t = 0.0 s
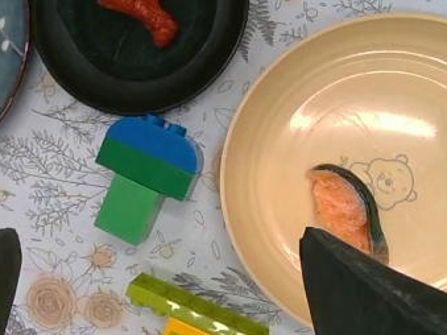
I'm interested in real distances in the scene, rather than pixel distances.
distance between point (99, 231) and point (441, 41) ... 25.1 cm
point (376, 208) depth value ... 33.7 cm
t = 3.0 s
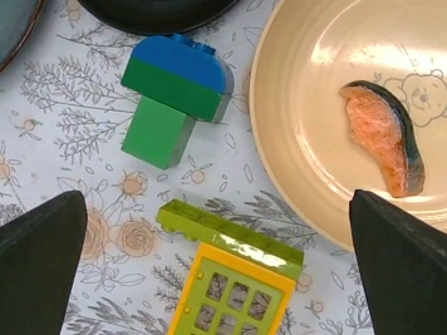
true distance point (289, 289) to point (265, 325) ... 2.7 cm
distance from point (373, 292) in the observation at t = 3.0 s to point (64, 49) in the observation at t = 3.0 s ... 28.9 cm
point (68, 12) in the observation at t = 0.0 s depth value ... 35.1 cm
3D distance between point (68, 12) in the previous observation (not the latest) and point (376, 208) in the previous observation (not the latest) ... 24.4 cm
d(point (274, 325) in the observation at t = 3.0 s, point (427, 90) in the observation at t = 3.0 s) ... 17.1 cm
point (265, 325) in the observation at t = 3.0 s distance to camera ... 30.7 cm
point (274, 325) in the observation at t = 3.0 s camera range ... 30.6 cm
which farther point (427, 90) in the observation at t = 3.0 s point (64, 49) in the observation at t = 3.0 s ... point (64, 49) in the observation at t = 3.0 s
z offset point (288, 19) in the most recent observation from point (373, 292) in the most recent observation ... 16.3 cm
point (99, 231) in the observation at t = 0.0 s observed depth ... 36.6 cm
